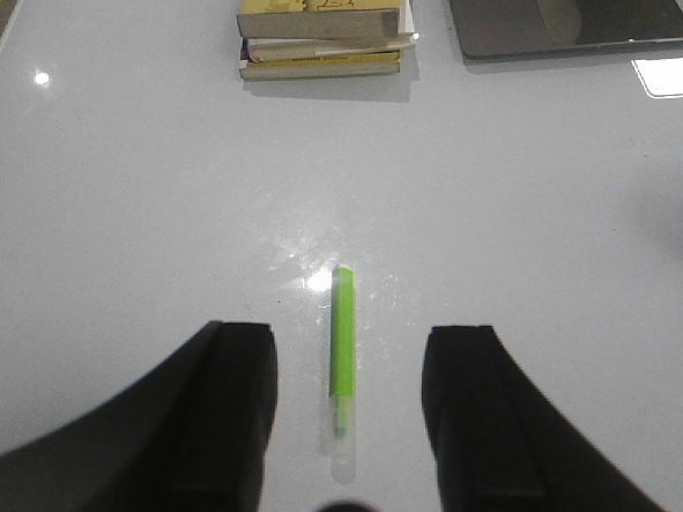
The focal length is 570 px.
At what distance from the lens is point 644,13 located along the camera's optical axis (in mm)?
550

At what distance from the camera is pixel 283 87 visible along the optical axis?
0.539m

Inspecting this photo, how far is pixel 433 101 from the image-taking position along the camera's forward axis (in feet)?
1.695

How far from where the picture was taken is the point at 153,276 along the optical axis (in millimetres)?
433

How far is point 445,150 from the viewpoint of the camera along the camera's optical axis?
0.483 meters

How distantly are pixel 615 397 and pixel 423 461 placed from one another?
0.130 m

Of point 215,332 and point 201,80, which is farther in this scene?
point 201,80

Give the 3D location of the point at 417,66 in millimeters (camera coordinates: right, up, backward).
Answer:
(74, 184, -543)

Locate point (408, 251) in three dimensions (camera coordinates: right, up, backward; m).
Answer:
(0.051, 0.004, -0.431)

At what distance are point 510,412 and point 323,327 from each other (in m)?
0.316

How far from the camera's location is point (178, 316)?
414mm

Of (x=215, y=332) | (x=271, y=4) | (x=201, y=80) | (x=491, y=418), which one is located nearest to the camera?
(x=491, y=418)

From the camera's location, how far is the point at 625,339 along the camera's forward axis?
0.383m

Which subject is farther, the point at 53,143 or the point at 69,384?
the point at 53,143

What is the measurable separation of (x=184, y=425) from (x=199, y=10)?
61.4 centimetres

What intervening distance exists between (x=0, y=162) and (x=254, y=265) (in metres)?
0.262

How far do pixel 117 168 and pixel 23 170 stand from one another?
82 millimetres

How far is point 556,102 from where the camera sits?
0.505 metres

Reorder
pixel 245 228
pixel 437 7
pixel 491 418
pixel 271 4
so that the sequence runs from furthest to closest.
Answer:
pixel 437 7 > pixel 271 4 > pixel 245 228 > pixel 491 418

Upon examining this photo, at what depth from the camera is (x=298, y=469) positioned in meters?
0.353

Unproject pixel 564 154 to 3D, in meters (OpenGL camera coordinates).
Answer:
(0.187, 0.085, -0.472)

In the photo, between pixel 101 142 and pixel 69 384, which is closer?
pixel 69 384

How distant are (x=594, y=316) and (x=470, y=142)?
17.9 centimetres
